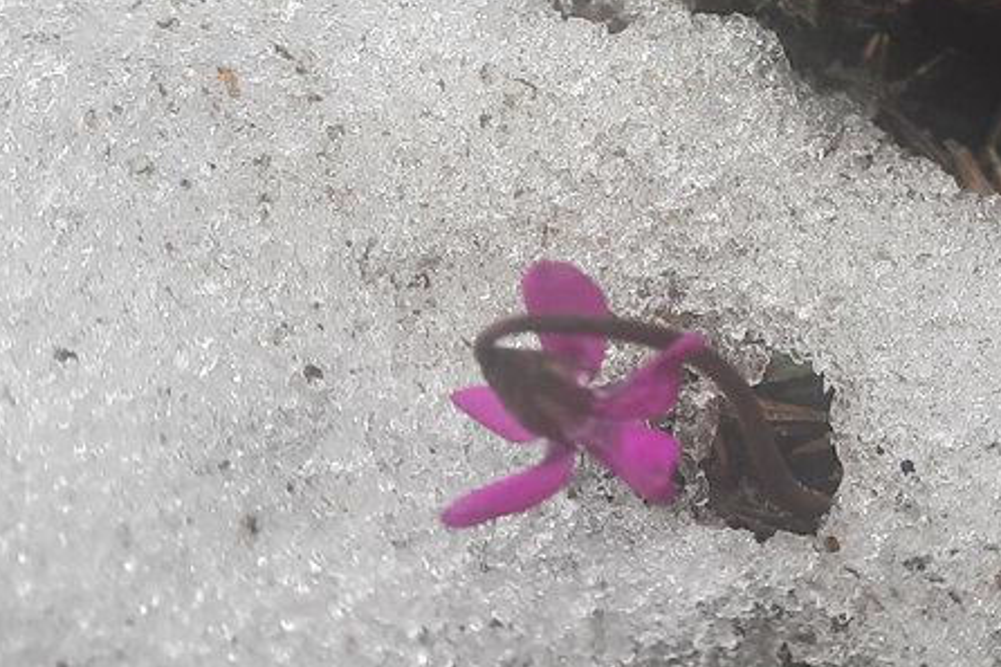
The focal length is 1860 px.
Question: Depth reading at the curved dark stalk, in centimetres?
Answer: 13.7

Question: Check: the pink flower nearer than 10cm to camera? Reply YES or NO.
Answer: NO

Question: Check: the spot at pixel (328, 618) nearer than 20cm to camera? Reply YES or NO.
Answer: YES

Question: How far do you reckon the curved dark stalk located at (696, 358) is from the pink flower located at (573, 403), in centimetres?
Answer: 1.0

